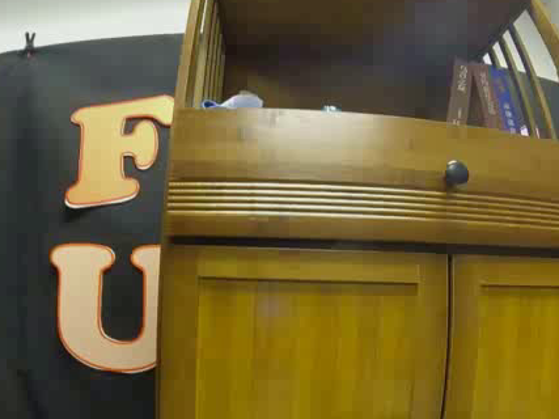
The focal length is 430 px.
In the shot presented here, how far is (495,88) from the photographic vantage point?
2.276 feet

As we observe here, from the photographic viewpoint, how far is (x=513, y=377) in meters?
0.356

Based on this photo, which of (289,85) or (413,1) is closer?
(413,1)

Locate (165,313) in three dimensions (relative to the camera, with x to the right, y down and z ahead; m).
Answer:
(-0.103, 0.106, 0.359)

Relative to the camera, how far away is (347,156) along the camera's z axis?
1.327ft

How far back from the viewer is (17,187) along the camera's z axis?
0.900 meters

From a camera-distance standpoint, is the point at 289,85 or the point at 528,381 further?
the point at 289,85

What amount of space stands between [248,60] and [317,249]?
0.646 metres

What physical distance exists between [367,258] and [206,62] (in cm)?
40.9

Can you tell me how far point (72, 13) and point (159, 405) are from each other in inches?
55.08

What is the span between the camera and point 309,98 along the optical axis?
33.83 inches

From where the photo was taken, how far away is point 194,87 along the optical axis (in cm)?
50.4

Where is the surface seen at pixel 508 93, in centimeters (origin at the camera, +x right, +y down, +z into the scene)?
(43.9, -26.7, 69.4)

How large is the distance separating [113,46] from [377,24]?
74.4cm

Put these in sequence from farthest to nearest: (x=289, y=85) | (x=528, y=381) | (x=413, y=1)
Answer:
(x=289, y=85) → (x=413, y=1) → (x=528, y=381)

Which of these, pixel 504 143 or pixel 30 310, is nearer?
pixel 504 143

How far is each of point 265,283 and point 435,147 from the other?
0.236 metres

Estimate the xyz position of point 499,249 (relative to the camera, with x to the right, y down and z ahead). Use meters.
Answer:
(0.230, 0.039, 0.393)

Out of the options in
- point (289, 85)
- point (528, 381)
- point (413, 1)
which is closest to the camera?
point (528, 381)

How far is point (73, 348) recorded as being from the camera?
791mm

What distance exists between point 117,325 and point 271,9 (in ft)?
2.629

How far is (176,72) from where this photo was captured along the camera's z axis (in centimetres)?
103.1

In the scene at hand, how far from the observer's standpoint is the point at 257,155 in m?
0.401
